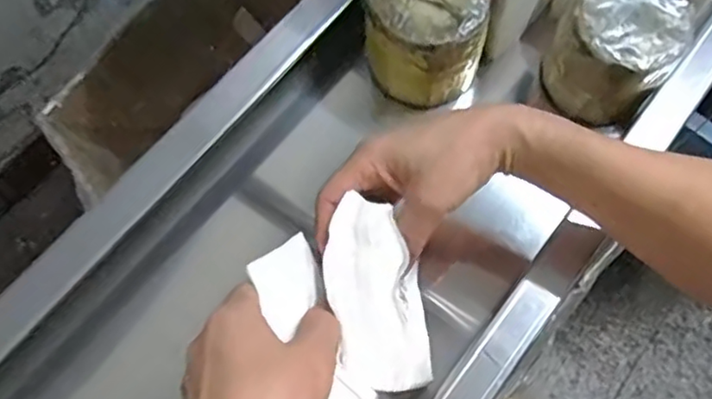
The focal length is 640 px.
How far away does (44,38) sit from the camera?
131.8 cm

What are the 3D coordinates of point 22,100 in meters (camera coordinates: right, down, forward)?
(-0.660, -0.197, 1.350)

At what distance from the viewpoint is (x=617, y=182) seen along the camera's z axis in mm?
367

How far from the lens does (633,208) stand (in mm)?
368

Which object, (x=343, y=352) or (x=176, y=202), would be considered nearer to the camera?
(x=343, y=352)

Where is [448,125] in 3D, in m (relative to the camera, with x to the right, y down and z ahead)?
(0.057, -0.045, 0.388)

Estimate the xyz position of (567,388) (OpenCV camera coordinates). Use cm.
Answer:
(46.1, 41.1, 134.1)

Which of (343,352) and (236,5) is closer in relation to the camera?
(343,352)

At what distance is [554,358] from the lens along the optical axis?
4.491 feet

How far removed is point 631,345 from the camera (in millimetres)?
1364

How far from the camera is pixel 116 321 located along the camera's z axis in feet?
2.949

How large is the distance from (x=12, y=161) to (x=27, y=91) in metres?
0.182

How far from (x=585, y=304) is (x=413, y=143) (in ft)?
3.712

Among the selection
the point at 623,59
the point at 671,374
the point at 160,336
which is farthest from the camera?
the point at 671,374

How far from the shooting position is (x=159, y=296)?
3.002 feet

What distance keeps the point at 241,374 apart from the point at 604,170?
0.767ft

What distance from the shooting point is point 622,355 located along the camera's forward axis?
136.0 centimetres

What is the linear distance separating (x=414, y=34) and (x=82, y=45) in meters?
1.122

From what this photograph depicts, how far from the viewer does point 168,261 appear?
2.956ft

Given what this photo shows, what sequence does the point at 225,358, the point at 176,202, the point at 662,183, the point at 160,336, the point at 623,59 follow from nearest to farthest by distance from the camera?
the point at 225,358 < the point at 662,183 < the point at 623,59 < the point at 176,202 < the point at 160,336

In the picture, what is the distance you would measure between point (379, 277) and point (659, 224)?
170 millimetres

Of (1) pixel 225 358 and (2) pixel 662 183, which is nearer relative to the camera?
(1) pixel 225 358

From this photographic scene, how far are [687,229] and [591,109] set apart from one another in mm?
171
